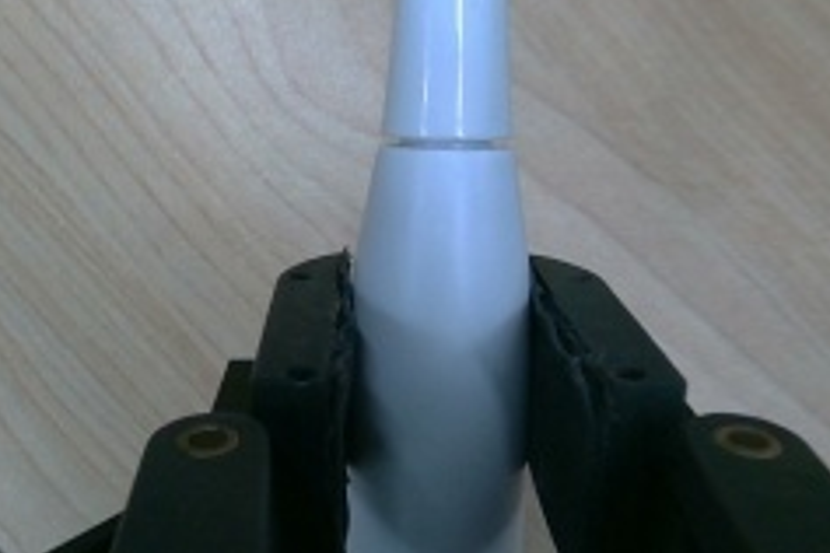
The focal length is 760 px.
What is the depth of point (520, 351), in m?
0.089
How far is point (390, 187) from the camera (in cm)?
8.3
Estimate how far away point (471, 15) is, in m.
0.079
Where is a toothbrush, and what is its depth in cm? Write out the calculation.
Pixel: (439, 250)
Edges: (355, 266), (526, 273)
Apparent span = sqrt((526 - 355)**2 + (273 - 266)**2) = 171 px
Actual span ~ 1.9 cm
Distance from the camera = focal length * actual span / apparent span = 760 * 1.9 / 171 = 8.4 cm
